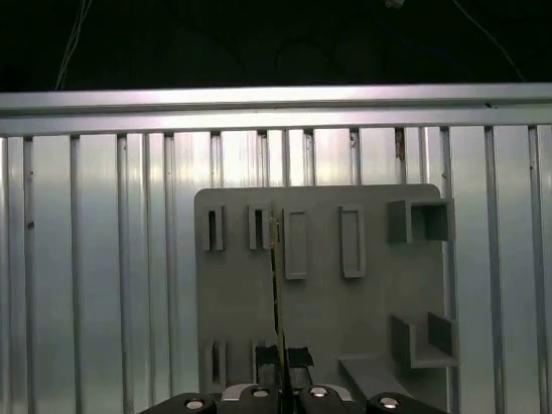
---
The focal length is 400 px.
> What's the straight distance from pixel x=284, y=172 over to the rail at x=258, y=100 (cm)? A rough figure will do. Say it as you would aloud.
seven centimetres
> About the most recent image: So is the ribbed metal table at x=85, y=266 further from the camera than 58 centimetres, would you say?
nope
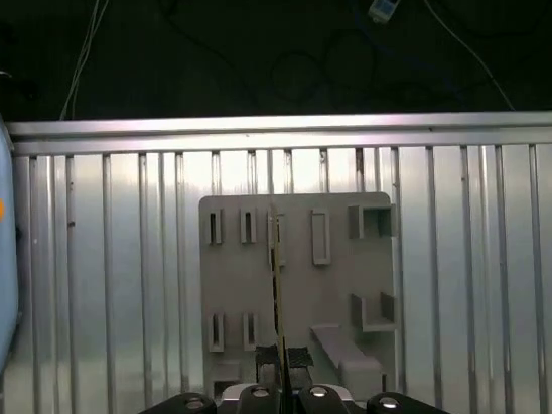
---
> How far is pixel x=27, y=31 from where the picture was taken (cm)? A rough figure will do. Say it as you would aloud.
one hundred twenty-three centimetres
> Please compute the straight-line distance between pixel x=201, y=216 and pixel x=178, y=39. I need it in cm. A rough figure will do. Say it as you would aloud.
one hundred three centimetres
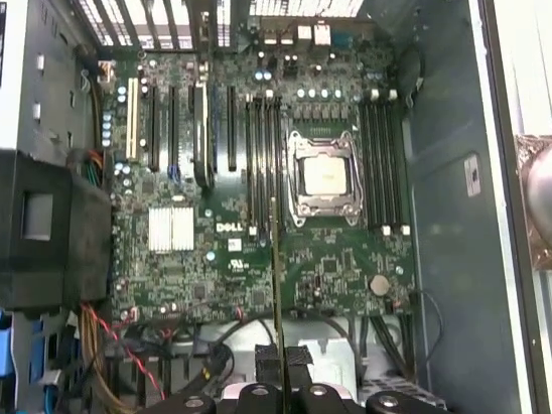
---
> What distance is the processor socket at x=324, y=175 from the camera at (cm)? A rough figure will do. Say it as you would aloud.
forty-two centimetres
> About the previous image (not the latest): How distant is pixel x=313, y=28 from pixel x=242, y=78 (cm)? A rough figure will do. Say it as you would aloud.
twenty-eight centimetres
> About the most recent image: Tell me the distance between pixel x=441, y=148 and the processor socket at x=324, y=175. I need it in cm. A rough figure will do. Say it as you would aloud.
eleven centimetres
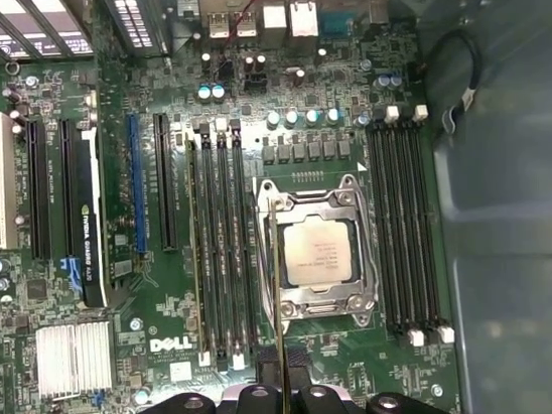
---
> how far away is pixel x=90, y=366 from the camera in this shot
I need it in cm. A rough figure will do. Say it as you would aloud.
twenty-four centimetres
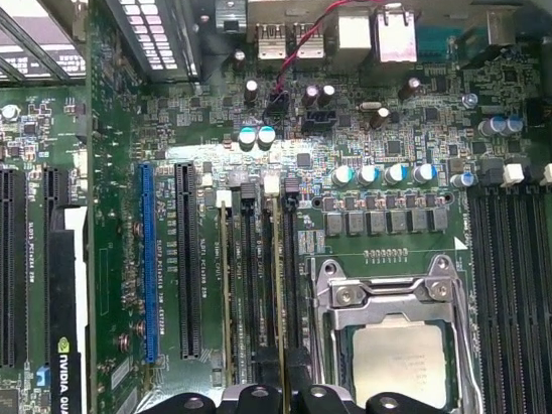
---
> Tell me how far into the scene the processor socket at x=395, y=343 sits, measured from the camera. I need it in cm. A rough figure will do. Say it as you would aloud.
nineteen centimetres
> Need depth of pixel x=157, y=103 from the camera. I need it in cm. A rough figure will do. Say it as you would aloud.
nineteen centimetres
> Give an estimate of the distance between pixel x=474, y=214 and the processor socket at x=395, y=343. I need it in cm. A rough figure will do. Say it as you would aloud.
seven centimetres
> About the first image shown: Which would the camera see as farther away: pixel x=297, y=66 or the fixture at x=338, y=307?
pixel x=297, y=66
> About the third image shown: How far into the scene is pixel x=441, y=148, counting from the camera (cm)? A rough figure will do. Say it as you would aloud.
thirty-seven centimetres
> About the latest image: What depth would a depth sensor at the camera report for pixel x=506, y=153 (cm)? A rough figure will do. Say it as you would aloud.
twenty-one centimetres
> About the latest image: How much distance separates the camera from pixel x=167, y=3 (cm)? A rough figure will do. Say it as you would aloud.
thirteen centimetres
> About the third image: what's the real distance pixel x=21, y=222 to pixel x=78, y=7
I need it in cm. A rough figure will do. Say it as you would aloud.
twenty-one centimetres
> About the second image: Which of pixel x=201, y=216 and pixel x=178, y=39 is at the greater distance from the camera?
pixel x=178, y=39
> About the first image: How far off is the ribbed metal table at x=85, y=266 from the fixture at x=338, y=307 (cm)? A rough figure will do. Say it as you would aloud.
twenty-two centimetres
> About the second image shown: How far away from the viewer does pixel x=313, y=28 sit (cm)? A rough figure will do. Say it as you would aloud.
one hundred twenty-nine centimetres
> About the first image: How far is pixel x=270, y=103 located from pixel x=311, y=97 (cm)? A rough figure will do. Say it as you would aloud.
four centimetres
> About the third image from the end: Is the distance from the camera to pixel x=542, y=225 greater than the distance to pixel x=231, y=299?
yep
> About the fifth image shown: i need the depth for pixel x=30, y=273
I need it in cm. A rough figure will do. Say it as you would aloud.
eighteen centimetres
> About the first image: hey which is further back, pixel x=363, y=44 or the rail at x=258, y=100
pixel x=363, y=44
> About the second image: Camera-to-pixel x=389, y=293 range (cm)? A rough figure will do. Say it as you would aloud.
forty-four centimetres
